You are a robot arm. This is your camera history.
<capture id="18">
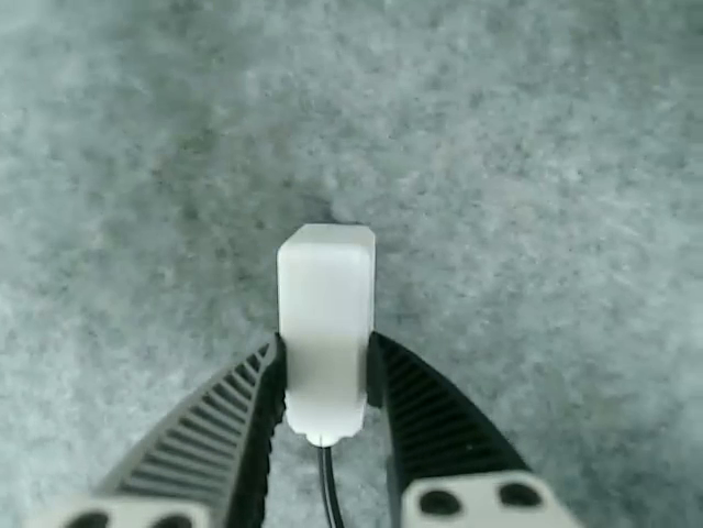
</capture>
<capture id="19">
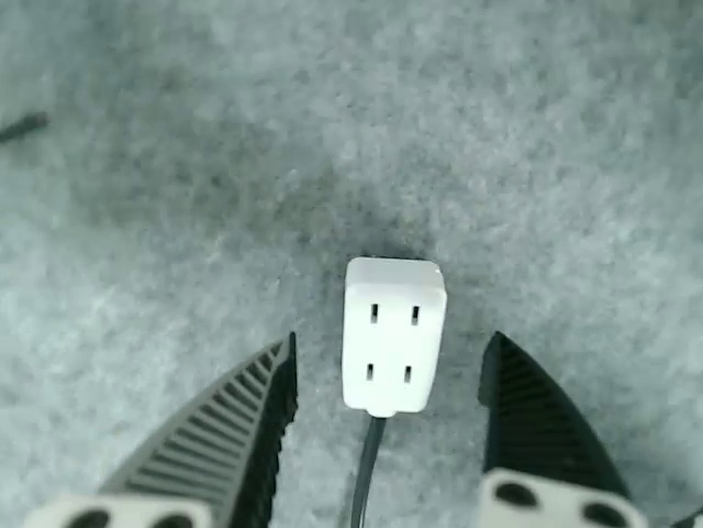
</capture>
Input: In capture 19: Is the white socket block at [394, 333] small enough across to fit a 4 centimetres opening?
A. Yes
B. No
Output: A
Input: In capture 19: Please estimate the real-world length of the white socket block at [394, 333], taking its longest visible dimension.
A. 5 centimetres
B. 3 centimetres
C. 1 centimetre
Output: A
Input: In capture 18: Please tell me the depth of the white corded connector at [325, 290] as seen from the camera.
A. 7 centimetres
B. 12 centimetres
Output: B
